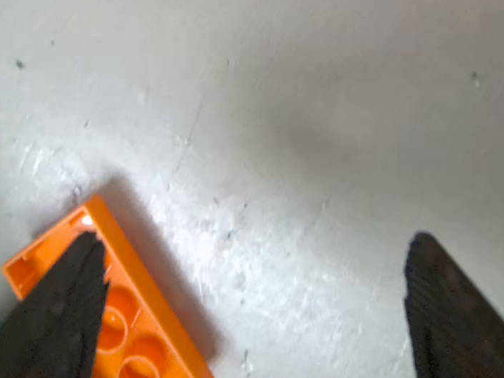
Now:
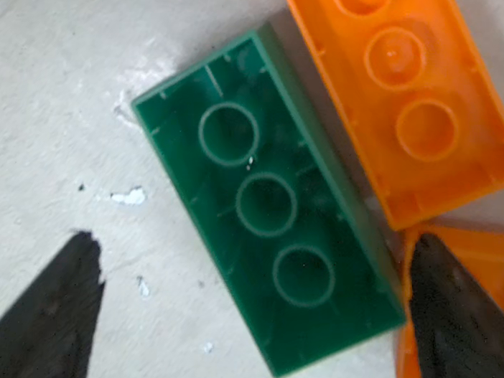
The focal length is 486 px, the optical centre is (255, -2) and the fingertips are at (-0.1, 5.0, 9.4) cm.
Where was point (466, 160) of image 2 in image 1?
out of view
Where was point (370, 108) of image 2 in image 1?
[95, 371]
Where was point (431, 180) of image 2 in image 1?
out of view
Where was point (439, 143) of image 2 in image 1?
out of view
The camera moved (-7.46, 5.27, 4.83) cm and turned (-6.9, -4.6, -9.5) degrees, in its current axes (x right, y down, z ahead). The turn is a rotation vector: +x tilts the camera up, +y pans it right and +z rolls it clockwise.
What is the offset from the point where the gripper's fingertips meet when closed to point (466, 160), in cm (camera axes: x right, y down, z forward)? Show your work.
Match in image 1: out of view, so can't triangulate
Depth ~ 10.7 cm
Right of the camera ~ 4.7 cm
Down from the camera ~ 3.3 cm
Offset = (right, down, depth) - fingertips = (4.7, 3.3, 10.7) - (-0.1, 5.0, 9.4) = (4.8, -1.7, 1.3) cm
If I closed now, would that point be between the fingertips? no
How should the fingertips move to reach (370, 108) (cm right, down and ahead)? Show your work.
Match in image 1: (95, 371)
Lens distortion: small
Without the rotation = (95, 371) rotated by (6.9, 4.6, 9.5) degrees = (99, 253)
Parallax in x = 99 - 370 = -271 px
Pixels from centre = 99 - 255 = -156 px
Depth = (focal length * move right - pixels from centre * move ahead) / parallax = (486 * (-7.46) - (-156) * 4.83) / (-271) = (-3625.56 - (-753.48)) / (-271) = -2872.08 / (-271) = 10.6 cm
Right of the camera = (x - centre x) * depth / focal length = (370 - 255) * 10.6 / 486 = 2.5 cm
Down from the camera = (y - centre y) * depth / focal length = (108 - (-2)) * 10.6 / 486 = 2.4 cm
Offset = (right, down, depth) - fingertips = (2.5, 2.4, 10.6) - (-0.1, 5.0, 9.4) = (2.6, -2.6, 1.2) cm
If I closed now, would that point be between the fingertips? no
